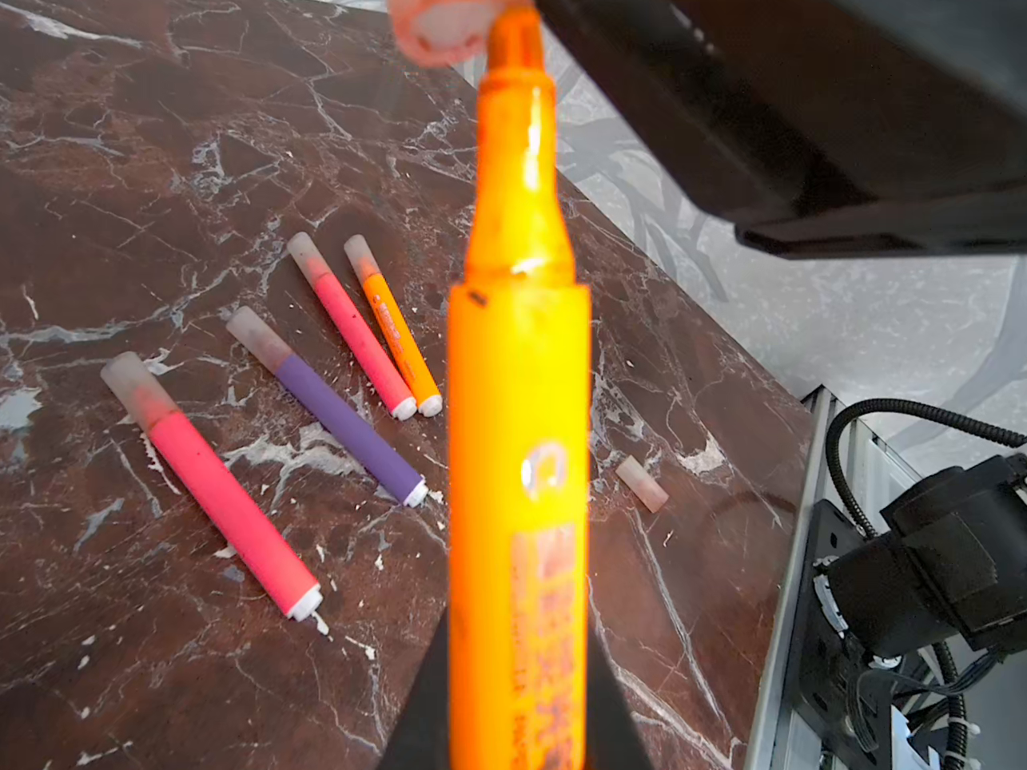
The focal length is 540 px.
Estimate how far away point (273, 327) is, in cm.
30.3
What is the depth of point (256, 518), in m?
0.22
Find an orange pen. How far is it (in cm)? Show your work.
Pixel: (518, 322)
Endpoints: (448, 406), (588, 406)
Span in pixels = 588 - 448 = 140 px
Physical span ~ 1.4 cm
Depth = focal length * physical span / span in pixels = 540 * 1.4 / 140 = 5.4 cm
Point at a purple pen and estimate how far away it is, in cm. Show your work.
Pixel: (337, 415)
Endpoints: (233, 315), (421, 500)
Span in pixels = sqrt((421 - 233)**2 + (500 - 315)**2) = 264 px
Physical span ~ 13.4 cm
Depth = focal length * physical span / span in pixels = 540 * 13.4 / 264 = 27.4 cm
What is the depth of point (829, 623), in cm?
36.5
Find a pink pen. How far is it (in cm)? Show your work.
Pixel: (262, 549)
Endpoints: (115, 359), (312, 613)
Span in pixels = sqrt((312 - 115)**2 + (613 - 359)**2) = 321 px
Physical span ~ 13.6 cm
Depth = focal length * physical span / span in pixels = 540 * 13.6 / 321 = 22.9 cm
